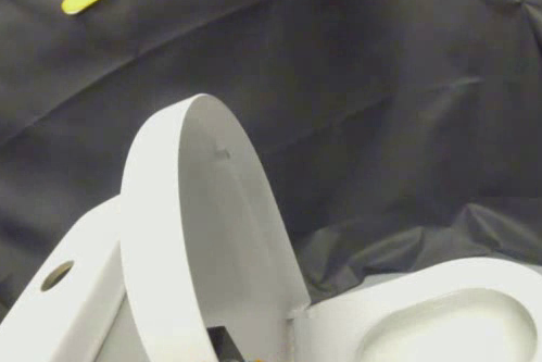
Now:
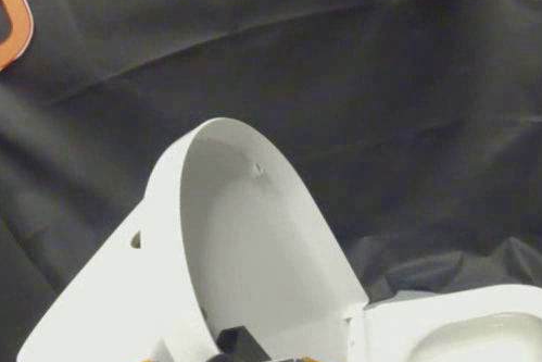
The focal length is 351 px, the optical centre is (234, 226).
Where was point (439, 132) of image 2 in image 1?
[367, 114]
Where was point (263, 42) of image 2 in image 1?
[167, 60]
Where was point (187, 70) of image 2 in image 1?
[101, 101]
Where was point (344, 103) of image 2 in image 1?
[261, 104]
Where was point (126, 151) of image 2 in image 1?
[65, 191]
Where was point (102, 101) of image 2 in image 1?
[32, 145]
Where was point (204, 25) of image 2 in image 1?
[108, 54]
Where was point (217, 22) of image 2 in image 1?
[119, 49]
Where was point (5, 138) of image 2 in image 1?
out of view
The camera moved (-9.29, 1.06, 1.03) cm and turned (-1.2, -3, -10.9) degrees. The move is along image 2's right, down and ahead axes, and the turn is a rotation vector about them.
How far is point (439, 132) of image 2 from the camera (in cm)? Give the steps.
In image 1: (367, 114)
Lens distortion: too large to triangulate
Estimated depth: about 74.9 cm
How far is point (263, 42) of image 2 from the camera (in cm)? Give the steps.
In image 1: (167, 60)
Lens distortion: too large to triangulate
Estimated depth: about 66.9 cm
